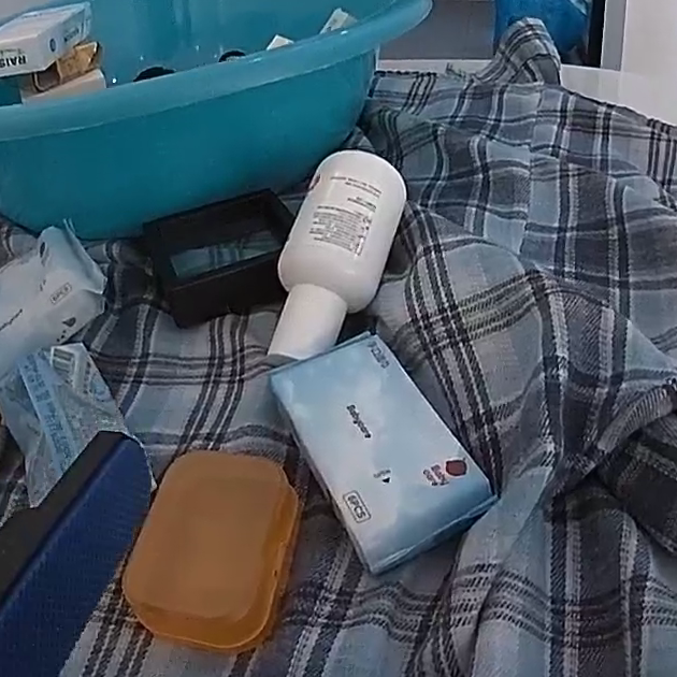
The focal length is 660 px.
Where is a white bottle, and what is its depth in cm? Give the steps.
Position in the image: (345, 230)
Endpoints: (286, 244), (380, 276)
Apparent size = sqrt((380 - 286)^2 + (276 - 244)^2) = 99 px
Real size: about 3.7 cm
Distance = focal length * real size / apparent size = 660 * 3.7 / 99 = 24.7 cm
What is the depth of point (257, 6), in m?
0.494
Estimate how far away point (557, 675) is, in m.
0.143
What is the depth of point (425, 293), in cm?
23.5
